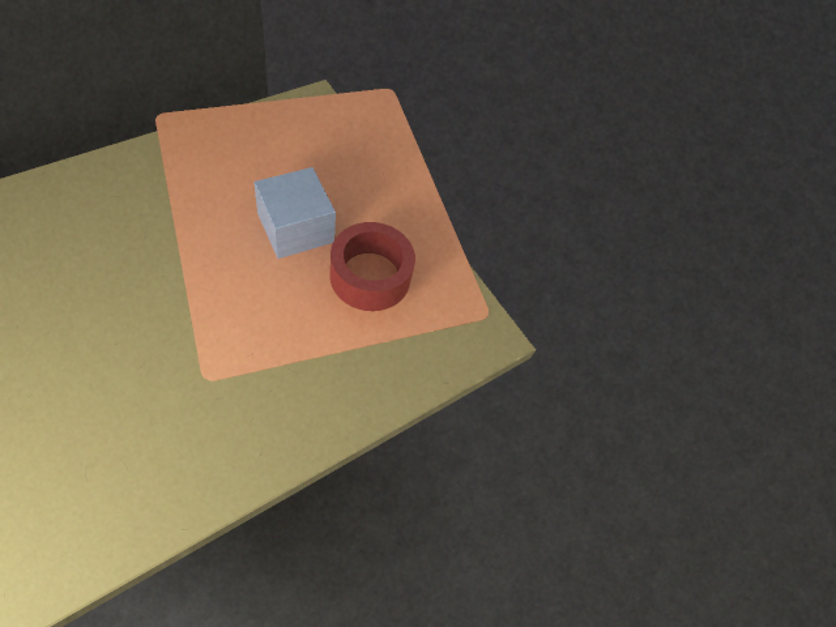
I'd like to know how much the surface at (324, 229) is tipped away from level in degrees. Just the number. 90
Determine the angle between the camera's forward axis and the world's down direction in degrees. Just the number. 31
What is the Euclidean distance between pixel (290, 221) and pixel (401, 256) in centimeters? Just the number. 14.7
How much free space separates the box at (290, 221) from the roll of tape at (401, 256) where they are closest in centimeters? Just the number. 1.8
